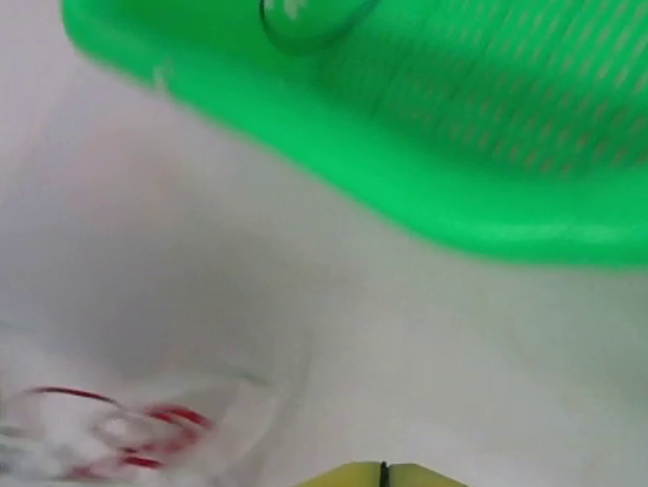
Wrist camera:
the depth at the point at (x=497, y=236)?
Close to 4.1 inches.
the depth at the point at (x=321, y=67)?
Close to 11.2 inches.
the depth at the point at (x=288, y=472)?
Close to 8.8 inches.
the depth at the point at (x=211, y=268)?
Close to 11.2 inches.
the depth at the point at (x=462, y=117)?
Close to 9.2 inches.
the depth at the point at (x=268, y=353)?
Close to 9.8 inches.
